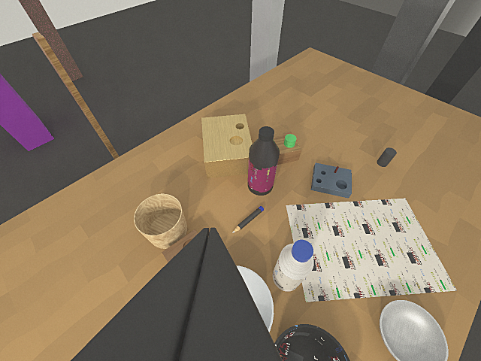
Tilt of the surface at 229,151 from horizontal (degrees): 0 deg
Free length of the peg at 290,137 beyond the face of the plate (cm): 2.2 centimeters
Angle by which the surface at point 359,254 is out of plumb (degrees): 90 deg
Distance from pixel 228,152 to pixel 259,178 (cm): 11.2 centimeters
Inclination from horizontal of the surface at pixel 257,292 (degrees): 55 deg
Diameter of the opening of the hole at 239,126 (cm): 2.4 centimeters
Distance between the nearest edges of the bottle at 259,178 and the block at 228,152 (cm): 0.7 centimeters
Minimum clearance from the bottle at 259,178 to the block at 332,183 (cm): 9.5 centimeters
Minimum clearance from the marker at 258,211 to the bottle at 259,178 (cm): 3.4 centimeters
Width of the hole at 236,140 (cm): 3.4 centimeters
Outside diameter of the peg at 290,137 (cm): 3.0 centimeters
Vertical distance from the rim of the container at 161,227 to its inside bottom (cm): 7.6 centimeters
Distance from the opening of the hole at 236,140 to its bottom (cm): 0.9 centimeters
